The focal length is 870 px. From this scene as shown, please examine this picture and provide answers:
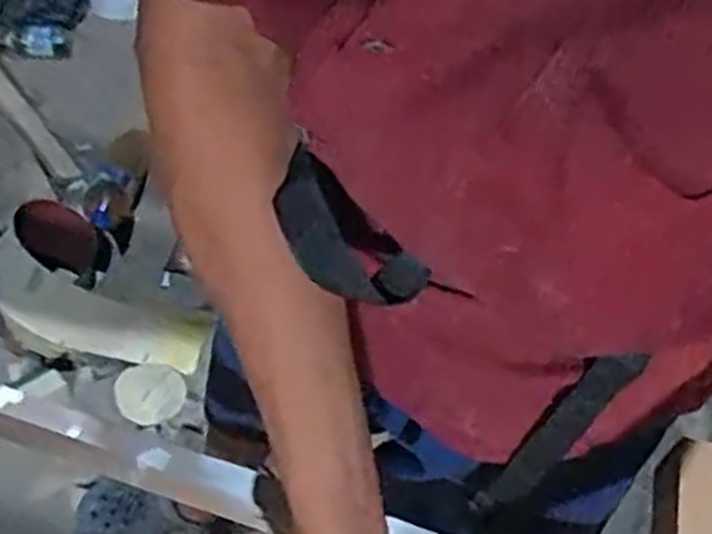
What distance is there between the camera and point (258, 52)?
0.414 metres

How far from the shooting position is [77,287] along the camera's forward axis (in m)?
1.498

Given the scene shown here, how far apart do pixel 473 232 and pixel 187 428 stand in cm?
122.3

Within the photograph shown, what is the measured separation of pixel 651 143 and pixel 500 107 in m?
0.057

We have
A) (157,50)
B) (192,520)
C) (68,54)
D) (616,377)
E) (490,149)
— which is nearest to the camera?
(490,149)

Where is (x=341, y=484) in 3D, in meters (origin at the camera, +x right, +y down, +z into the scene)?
(-0.008, 0.115, 0.460)

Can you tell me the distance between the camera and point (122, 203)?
5.353 ft

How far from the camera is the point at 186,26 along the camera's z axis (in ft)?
1.328

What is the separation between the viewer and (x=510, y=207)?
1.026 feet

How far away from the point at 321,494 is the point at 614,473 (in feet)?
0.934

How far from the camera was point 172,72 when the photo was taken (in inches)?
16.12

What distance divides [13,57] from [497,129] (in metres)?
1.884

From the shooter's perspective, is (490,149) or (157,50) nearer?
(490,149)

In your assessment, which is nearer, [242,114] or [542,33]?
[542,33]

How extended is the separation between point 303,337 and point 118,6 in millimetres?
1772

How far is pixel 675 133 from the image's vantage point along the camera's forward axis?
0.247m

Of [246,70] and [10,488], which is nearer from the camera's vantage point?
[246,70]

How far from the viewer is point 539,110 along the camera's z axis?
0.918 feet

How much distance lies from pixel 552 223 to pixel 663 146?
0.188ft

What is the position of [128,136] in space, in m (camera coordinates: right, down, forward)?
(-0.459, -0.264, 1.755)

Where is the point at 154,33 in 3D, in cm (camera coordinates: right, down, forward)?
(-9.4, -11.0, 40.8)

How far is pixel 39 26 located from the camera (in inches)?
77.79

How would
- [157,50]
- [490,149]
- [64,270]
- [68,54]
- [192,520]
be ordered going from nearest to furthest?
[490,149], [157,50], [192,520], [64,270], [68,54]
